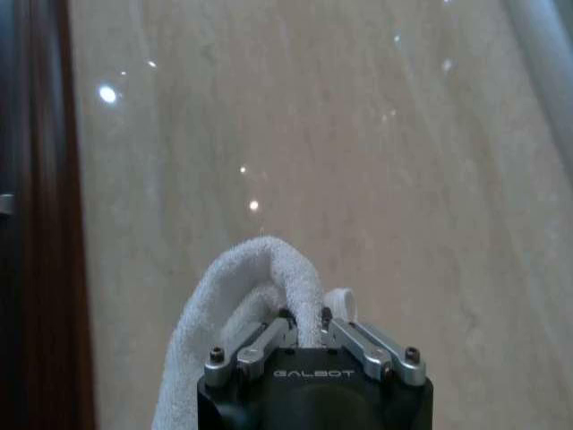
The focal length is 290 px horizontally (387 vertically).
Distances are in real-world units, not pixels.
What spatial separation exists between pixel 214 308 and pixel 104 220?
6.98 inches

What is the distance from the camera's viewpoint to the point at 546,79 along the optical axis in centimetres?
31.5

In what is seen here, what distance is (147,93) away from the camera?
330 mm

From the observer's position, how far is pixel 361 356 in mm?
142

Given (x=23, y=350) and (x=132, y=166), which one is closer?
(x=23, y=350)

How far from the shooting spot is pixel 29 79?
12.12 inches

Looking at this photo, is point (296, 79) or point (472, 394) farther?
point (296, 79)

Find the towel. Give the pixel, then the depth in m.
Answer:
[246,299], 0.209 m

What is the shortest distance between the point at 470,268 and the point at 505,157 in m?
0.10

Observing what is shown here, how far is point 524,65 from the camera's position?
332 mm

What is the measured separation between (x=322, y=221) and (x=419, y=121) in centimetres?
13.9

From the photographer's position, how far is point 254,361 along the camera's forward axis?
0.427 feet

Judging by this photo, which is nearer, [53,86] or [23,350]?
[23,350]

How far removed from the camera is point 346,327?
16.3cm

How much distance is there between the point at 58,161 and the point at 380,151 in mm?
332

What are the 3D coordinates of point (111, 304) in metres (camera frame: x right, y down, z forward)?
(-0.174, 0.062, 0.284)

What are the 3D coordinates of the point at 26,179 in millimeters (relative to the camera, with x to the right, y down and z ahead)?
(-257, -29, 284)

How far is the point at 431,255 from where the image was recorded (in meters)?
0.29
